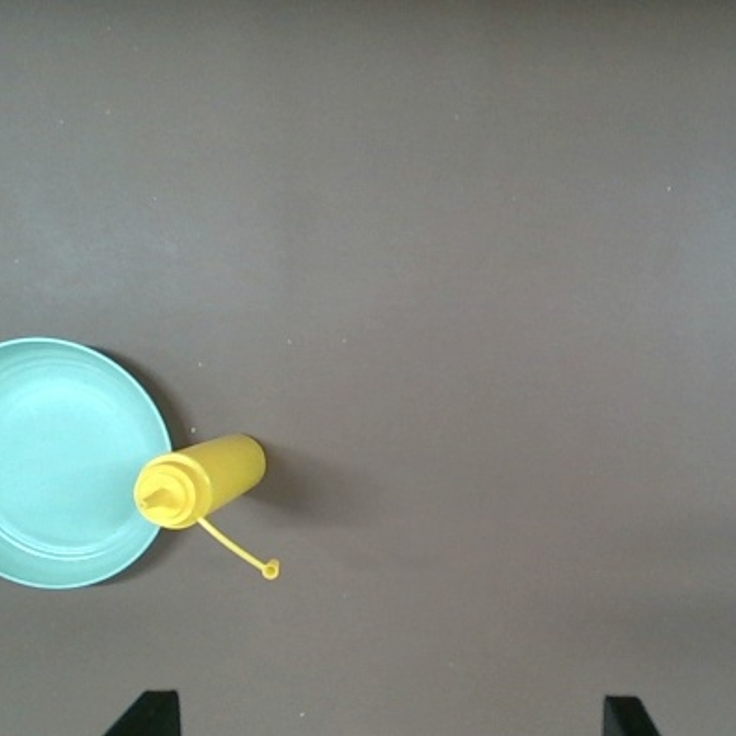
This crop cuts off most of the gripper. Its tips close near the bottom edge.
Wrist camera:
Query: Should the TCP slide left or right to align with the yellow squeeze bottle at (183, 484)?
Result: Left
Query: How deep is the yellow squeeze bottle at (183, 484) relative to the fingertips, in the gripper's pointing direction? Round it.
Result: 27 cm
